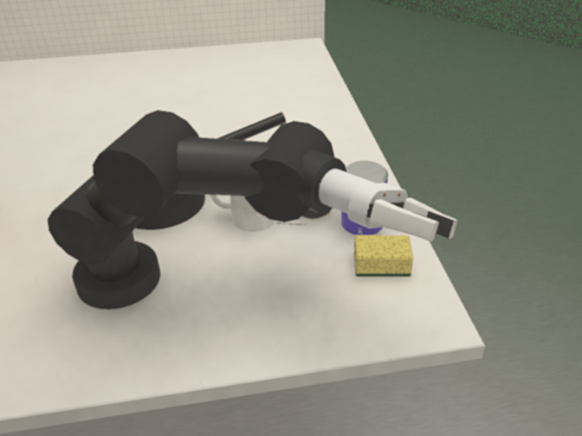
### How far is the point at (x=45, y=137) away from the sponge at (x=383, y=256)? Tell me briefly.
Best guess: 0.809 meters.

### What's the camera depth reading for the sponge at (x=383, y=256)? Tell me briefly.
Roughly 0.888 meters.

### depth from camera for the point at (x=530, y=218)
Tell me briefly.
2.219 meters or so.

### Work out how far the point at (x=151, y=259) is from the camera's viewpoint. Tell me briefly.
Approximately 0.906 meters.

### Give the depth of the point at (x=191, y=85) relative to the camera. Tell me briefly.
Approximately 1.476 meters.

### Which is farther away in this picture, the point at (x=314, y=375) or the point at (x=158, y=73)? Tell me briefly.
It's the point at (x=158, y=73).

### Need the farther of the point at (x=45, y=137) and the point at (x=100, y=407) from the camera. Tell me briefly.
The point at (x=45, y=137) is deeper.

